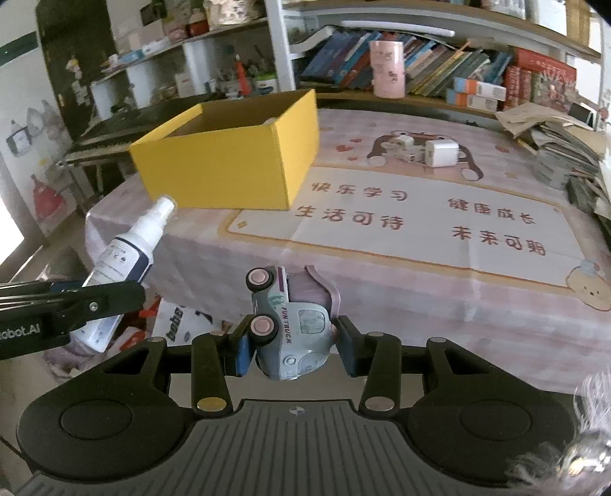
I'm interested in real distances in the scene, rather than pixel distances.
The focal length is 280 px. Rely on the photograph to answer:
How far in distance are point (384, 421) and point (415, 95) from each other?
85.9cm

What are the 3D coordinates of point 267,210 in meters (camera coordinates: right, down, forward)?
(-0.038, -0.060, 0.382)

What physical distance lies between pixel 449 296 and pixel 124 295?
26.8 centimetres

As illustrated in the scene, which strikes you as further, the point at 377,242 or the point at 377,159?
the point at 377,159

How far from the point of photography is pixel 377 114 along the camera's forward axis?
66.4 centimetres

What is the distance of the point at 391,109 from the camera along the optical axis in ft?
2.340

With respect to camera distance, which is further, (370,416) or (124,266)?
(124,266)

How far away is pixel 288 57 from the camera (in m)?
0.679

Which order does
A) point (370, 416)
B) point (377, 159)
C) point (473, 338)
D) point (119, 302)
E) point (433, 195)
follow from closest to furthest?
point (370, 416) → point (119, 302) → point (473, 338) → point (433, 195) → point (377, 159)

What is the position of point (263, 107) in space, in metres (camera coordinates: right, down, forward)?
(-0.059, -0.271, 0.477)

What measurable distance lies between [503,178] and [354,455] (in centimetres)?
51.8

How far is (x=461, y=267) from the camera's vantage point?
0.870 ft

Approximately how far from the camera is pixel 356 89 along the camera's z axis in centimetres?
75.0

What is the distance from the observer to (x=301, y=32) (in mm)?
771

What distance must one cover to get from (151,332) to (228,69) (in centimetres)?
111.6

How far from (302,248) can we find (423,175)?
0.245 meters

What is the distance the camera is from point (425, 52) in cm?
58.1

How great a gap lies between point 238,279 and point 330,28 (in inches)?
29.97

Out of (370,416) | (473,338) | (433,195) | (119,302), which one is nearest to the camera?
(370,416)

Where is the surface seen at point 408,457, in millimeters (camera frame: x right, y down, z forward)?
(21, 38, 40)

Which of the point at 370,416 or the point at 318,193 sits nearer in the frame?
the point at 370,416

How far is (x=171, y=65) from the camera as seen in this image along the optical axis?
3.660ft

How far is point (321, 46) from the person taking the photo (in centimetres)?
70.1
